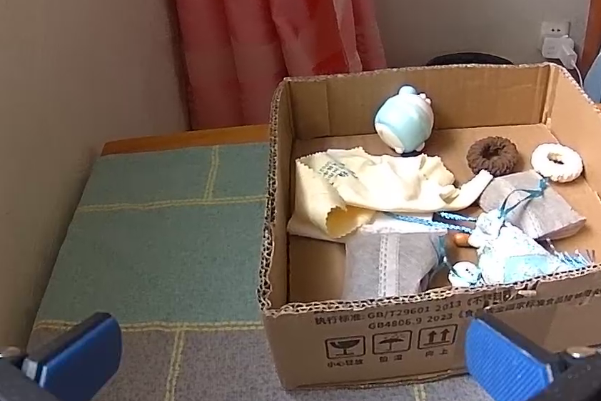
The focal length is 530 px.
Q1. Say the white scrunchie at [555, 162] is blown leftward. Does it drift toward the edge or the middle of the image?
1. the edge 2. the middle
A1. 2.

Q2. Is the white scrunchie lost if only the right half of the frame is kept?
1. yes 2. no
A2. 2.

